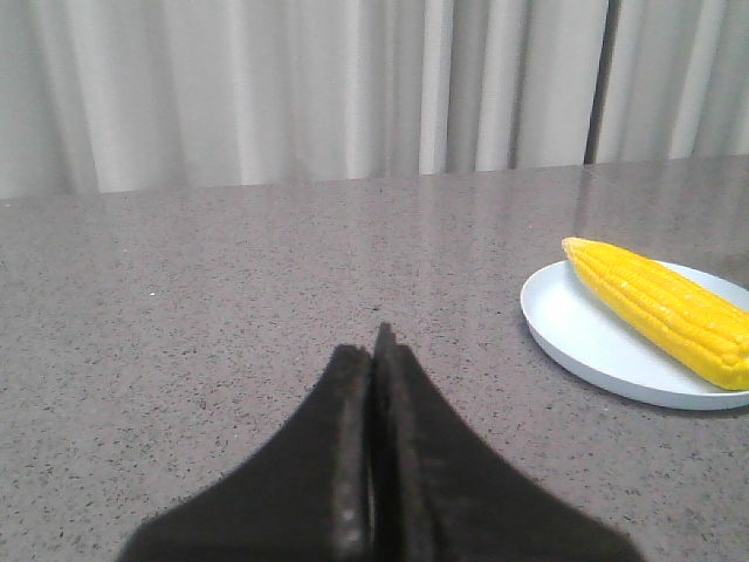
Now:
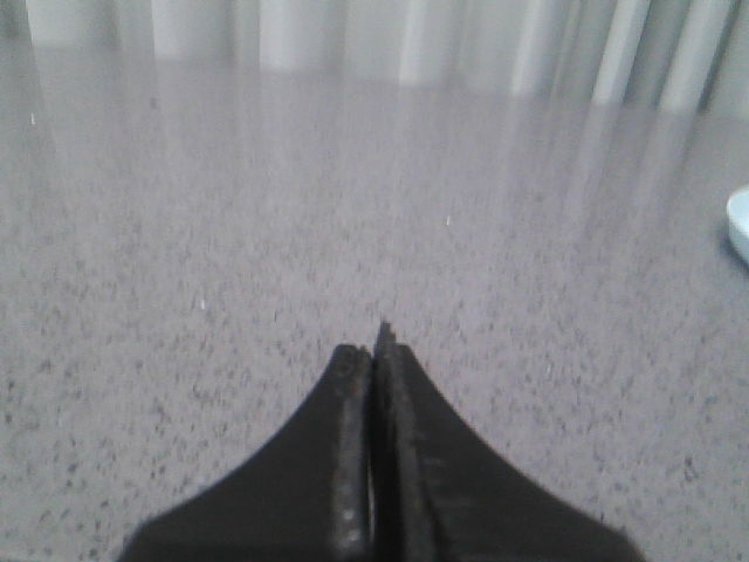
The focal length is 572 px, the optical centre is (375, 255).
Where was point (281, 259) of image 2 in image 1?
[142, 452]
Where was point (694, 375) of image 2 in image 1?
hidden
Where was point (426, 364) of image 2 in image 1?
hidden
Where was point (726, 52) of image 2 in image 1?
[520, 111]
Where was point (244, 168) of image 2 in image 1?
[95, 338]
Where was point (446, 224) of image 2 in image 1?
[295, 363]
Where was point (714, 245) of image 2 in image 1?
[517, 329]
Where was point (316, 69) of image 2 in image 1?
[159, 180]
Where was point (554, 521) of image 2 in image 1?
on the gripper
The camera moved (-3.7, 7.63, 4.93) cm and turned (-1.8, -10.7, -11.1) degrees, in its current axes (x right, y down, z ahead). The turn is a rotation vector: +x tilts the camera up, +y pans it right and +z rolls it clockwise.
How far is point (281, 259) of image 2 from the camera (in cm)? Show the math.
In image 1: (142, 452)
Lens distortion: small
Corrected for the turn = (142, 452) rotated by (1.8, 10.7, 11.1) degrees = (231, 386)
Disparity in y = 386 - 259 = 127 px
Pixels from centre = 386 - 255 = 131 px
Depth = (focal length * move down - pixels from centre * move ahead) / disparity = (572 * 7.63 - 131 * 4.93) / 127 = (4364.36 - 645.83) / 127 = 3718.53 / 127 = 29.3 cm
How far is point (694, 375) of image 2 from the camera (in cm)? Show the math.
In image 1: hidden, so can't triangulate
Depth by eye ≈ 24.1 cm
